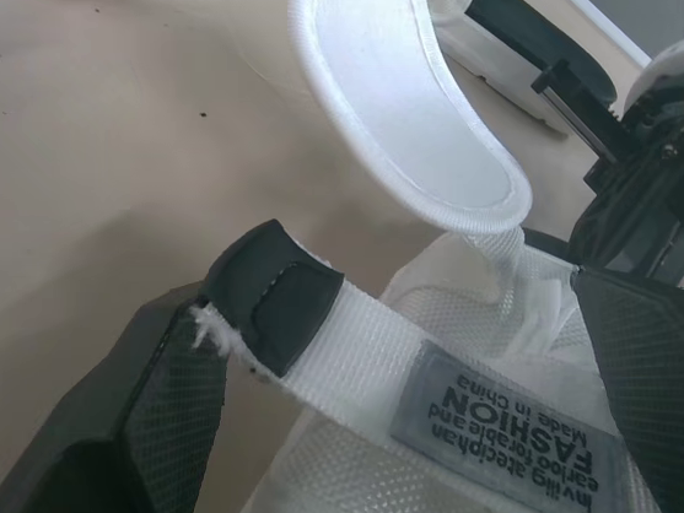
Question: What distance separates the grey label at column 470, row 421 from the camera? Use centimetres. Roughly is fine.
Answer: 7 centimetres

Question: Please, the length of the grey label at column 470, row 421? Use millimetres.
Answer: 40 millimetres

